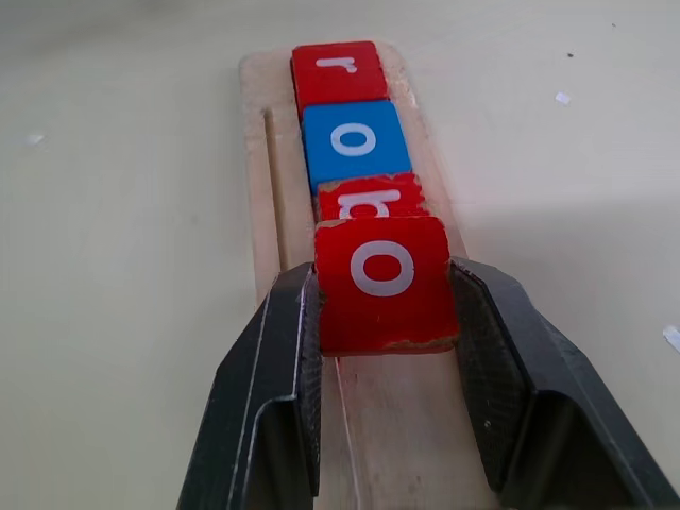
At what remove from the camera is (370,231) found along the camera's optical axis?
9.9 centimetres

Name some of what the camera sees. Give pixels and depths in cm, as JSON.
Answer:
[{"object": "wooden tray", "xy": [267, 159], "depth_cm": 13.6}]

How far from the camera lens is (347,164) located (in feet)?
0.420

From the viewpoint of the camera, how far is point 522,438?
0.062 m

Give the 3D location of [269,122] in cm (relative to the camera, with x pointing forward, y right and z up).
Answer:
(14.4, -2.3, 4.5)

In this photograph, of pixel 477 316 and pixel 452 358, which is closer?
pixel 477 316

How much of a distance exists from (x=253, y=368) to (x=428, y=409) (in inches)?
2.15

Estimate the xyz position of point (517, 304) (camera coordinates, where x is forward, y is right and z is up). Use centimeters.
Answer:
(7.2, 3.1, -0.9)

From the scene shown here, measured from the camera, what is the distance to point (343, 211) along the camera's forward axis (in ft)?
0.390

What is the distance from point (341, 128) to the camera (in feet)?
0.442

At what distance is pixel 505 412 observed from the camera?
0.064 metres

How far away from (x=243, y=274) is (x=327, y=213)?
3.0 centimetres

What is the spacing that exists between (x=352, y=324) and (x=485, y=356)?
0.094ft

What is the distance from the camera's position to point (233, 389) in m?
0.061

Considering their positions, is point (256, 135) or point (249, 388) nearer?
point (249, 388)

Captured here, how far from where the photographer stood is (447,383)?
0.341 feet

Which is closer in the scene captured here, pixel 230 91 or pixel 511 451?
pixel 511 451
